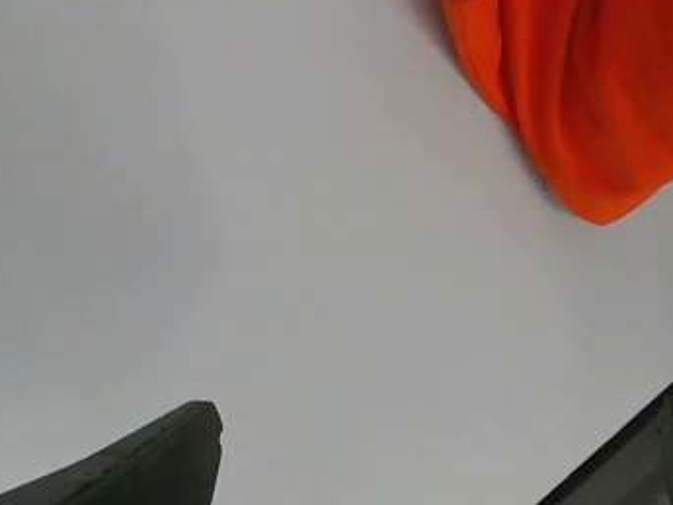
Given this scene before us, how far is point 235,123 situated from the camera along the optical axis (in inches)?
10.05

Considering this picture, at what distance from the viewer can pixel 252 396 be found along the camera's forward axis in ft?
0.890

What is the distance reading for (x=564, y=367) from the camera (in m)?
0.394

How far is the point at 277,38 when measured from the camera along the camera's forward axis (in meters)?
0.261

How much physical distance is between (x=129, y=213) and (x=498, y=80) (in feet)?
0.532

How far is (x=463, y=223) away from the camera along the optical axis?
1.075 feet

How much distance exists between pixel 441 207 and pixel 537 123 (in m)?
0.057

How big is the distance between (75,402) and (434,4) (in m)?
0.193

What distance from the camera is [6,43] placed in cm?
21.3

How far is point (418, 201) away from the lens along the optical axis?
310 mm

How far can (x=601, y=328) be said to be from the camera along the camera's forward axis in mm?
412

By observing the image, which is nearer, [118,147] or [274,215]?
[118,147]

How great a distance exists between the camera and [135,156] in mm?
236

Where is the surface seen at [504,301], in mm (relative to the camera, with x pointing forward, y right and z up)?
(352, 79, -23)

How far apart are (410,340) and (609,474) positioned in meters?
0.204

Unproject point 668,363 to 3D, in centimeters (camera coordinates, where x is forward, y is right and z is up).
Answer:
(46.8, 21.6, -7.2)

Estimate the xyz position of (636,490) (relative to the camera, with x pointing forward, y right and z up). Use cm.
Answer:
(45.8, 19.3, -15.3)

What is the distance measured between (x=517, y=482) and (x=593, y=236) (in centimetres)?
13.6

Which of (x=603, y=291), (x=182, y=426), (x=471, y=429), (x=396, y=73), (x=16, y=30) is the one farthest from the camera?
(x=603, y=291)

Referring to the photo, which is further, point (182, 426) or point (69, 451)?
point (69, 451)

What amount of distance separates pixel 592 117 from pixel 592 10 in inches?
1.69

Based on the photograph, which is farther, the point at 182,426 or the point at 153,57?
the point at 153,57

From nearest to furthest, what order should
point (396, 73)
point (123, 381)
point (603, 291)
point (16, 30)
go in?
point (16, 30)
point (123, 381)
point (396, 73)
point (603, 291)
